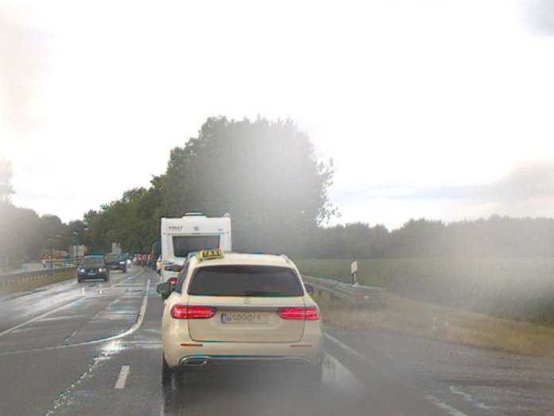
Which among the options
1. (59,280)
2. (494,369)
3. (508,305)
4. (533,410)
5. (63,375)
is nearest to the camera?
(533,410)

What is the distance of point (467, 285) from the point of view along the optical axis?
50.3 meters

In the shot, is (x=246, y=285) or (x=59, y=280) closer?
(x=246, y=285)

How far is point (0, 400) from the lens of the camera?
513 inches

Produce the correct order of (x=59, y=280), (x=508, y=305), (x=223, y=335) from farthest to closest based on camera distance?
(x=59, y=280)
(x=508, y=305)
(x=223, y=335)

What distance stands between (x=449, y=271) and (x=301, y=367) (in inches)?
1550

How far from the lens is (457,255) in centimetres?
6251

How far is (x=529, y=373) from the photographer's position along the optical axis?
669 inches

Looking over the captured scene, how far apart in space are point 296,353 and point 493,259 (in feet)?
131

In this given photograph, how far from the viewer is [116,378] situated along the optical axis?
599 inches

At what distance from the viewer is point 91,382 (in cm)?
1464

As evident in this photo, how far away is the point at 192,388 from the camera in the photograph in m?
13.9

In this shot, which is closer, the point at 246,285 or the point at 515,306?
the point at 246,285

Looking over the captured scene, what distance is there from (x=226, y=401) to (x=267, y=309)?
1070mm

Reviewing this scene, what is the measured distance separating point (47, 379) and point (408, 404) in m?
4.57

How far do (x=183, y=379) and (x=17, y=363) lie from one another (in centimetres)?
496

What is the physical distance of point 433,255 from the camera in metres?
60.7

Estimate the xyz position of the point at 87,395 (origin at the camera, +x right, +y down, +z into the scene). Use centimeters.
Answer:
(-198, 186, 1327)

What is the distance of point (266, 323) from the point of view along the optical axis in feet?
45.1

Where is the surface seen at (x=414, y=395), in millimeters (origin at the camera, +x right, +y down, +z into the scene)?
(1448, 1890, 13594)

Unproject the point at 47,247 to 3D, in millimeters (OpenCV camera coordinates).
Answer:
(-14079, 2338, 78094)

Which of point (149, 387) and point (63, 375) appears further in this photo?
point (63, 375)

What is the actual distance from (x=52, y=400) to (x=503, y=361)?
8210mm
